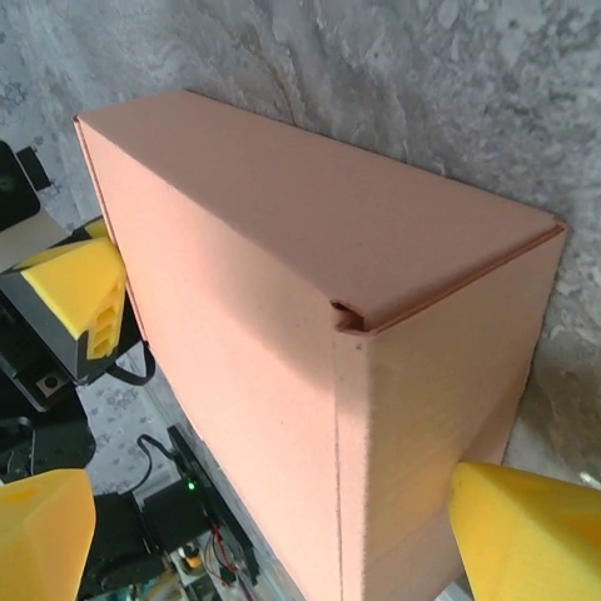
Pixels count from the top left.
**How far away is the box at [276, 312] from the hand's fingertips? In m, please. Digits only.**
0.037

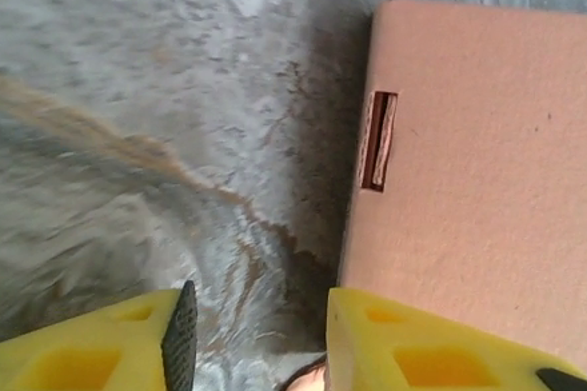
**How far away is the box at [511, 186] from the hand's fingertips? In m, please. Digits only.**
0.059

